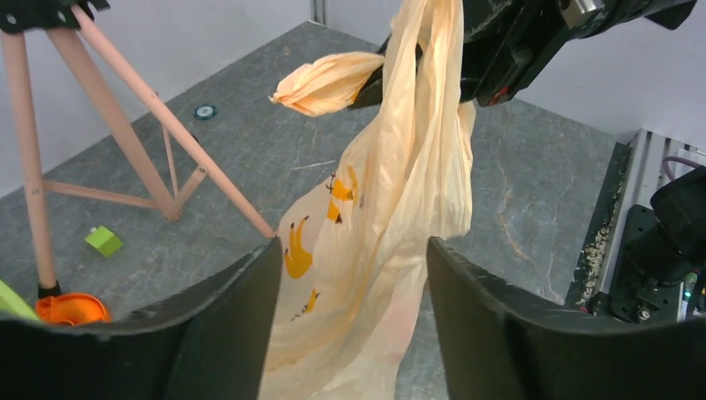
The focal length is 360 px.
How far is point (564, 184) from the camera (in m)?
0.557
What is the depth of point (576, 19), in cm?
14.2
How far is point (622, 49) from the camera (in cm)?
58.1
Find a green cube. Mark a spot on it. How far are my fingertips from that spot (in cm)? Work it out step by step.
Where the fingertips would meet: at (353, 246), depth ≈ 14.9 cm
Green cube: at (101, 239), depth ≈ 43.5 cm
Forward = object depth - fingertip depth = 43.5 - 14.9 = 28.6 cm
Right of the fingertips ≈ -31.1 cm
Down from the fingertips ≈ 2.8 cm
Straight-line distance = √(forward² + right² + down²) = √(28.6² + (-31.1)² + 2.8²) = 42.3 cm
